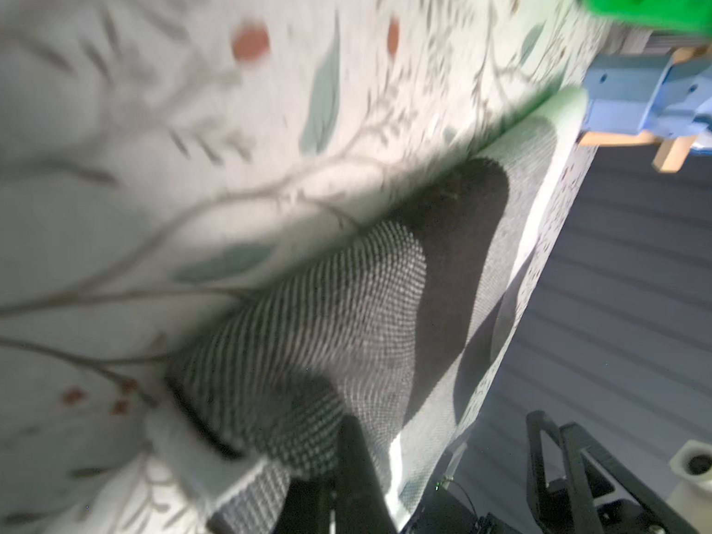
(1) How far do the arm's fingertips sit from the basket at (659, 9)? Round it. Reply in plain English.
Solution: The separation between the fingertips and the basket at (659, 9) measures 26 cm.
